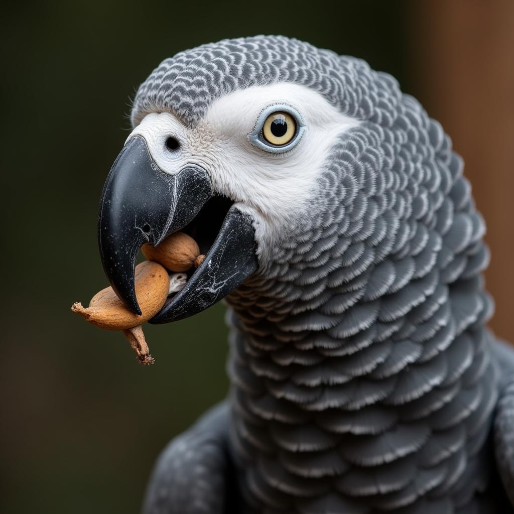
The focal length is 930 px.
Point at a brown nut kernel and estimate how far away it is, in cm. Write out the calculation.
Position in the image: (119, 311)
Edges: (89, 321), (168, 279)
Apparent size = √((168 - 89)² + (321 - 279)²) = 89 px
Real size ≈ 2.1 cm
Distance from the camera = focal length × real size / apparent size = 930 × 2.1 / 89 = 21.9 cm
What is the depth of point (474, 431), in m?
0.26
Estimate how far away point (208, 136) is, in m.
0.22
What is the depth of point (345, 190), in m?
0.23
